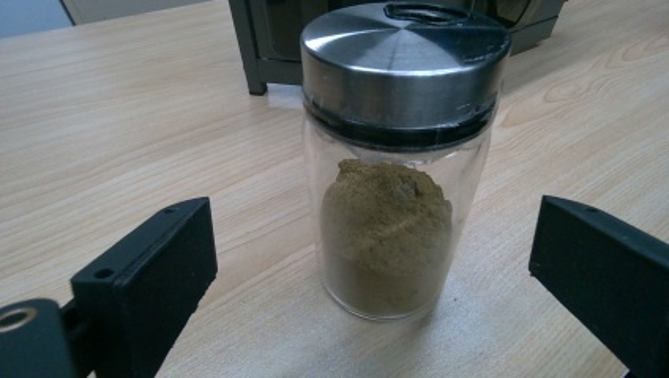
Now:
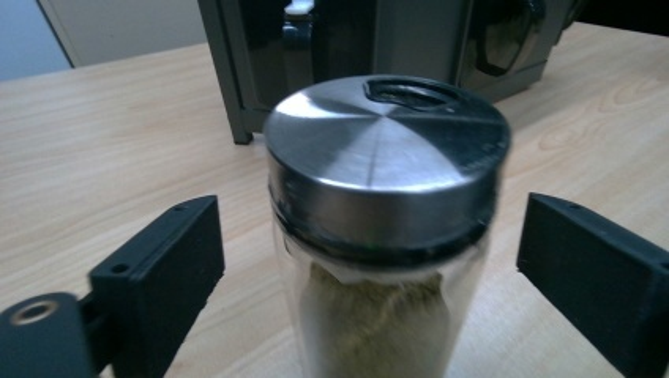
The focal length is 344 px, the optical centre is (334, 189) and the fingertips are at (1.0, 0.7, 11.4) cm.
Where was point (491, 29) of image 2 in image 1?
out of view
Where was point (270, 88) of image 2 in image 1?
[286, 41]
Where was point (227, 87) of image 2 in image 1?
[245, 38]
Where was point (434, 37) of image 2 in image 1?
out of view
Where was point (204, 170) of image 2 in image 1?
[222, 117]
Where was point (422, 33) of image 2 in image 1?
out of view
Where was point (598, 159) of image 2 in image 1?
[600, 111]
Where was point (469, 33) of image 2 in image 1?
out of view
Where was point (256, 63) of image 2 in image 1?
[273, 15]
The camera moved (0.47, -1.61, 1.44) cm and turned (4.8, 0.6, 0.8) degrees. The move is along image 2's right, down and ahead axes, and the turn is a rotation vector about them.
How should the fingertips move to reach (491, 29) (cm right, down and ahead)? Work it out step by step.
In image 1: out of view, so can't triangulate
Depth by eye ≈ 21.4 cm
Right of the camera ≈ 9.9 cm
Down from the camera ≈ -10.1 cm
From the fingertips = (right, down, depth) − fingertips = (9.9, -10.1, 21.4) − (1.0, 0.7, 11.4) = (8.9, -10.8, 10.0) cm
Between the fingers? no
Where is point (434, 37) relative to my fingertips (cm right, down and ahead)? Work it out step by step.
In image 1: out of view, so can't triangulate
Depth by eye ≈ 20.0 cm
Right of the camera ≈ 5.9 cm
Down from the camera ≈ -9.0 cm
From the fingertips = (right, down, depth) − fingertips = (5.9, -9.0, 20.0) − (1.0, 0.7, 11.4) = (4.9, -9.7, 8.6) cm
Between the fingers? no
